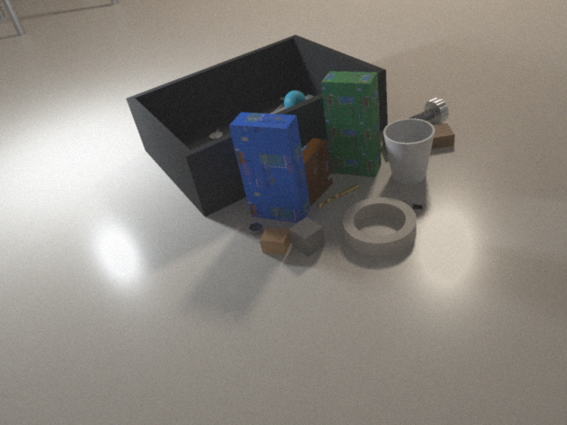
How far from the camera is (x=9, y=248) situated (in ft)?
2.89

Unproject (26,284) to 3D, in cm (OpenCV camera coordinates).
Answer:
(-39.8, 11.1, 79.9)

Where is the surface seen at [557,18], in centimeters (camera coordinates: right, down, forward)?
(68.9, -48.9, 129.8)

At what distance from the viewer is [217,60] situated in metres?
1.43

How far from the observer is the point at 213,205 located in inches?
34.01

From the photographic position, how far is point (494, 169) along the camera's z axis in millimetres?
847

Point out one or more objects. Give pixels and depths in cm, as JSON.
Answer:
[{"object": "block", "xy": [276, 240], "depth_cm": 75.4}, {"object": "ball", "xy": [293, 98], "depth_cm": 98.7}, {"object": "nut", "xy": [256, 229], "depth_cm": 81.9}, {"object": "bolt", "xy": [434, 112], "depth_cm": 96.5}]

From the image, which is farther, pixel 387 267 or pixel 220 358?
pixel 387 267

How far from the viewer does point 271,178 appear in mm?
777

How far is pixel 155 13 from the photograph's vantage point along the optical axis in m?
1.89

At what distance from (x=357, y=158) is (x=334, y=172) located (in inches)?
2.22

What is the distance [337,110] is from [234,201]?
0.23 meters

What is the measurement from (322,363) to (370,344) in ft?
0.20

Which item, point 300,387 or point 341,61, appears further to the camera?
point 341,61

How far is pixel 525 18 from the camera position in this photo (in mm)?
1325

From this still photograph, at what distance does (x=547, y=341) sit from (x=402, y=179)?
1.142ft

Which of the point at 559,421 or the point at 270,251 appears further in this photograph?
the point at 270,251

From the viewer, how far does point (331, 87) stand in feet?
2.64
